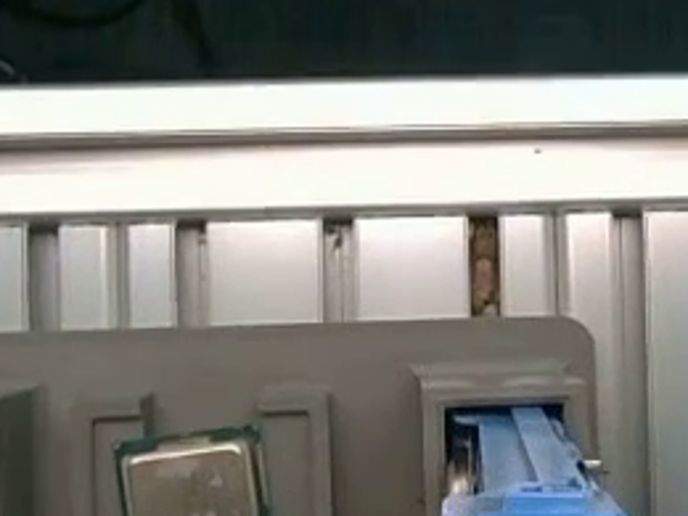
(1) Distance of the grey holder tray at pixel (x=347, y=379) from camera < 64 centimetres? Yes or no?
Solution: yes
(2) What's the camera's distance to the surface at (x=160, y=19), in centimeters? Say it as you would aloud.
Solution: one hundred eighteen centimetres
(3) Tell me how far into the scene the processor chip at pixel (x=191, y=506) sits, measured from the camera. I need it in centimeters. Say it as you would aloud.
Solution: twenty-seven centimetres
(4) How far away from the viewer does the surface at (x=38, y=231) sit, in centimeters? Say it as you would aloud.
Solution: thirty centimetres
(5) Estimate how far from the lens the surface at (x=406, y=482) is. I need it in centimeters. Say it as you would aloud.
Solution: twenty-eight centimetres
